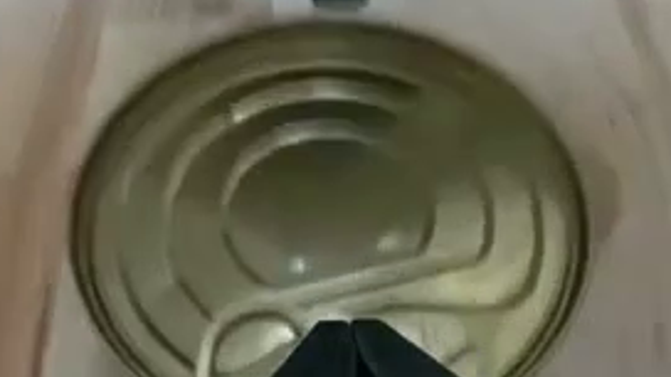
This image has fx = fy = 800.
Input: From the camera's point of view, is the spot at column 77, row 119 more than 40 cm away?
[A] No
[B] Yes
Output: [A] No
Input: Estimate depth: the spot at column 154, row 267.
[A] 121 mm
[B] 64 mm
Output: [A] 121 mm
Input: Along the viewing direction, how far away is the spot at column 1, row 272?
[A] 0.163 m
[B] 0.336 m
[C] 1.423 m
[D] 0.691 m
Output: [A] 0.163 m
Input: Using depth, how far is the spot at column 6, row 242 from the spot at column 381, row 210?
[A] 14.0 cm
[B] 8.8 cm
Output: [B] 8.8 cm
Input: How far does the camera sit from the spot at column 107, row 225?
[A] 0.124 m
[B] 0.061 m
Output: [A] 0.124 m
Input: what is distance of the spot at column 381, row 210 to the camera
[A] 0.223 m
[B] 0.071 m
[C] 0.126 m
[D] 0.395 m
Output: [C] 0.126 m
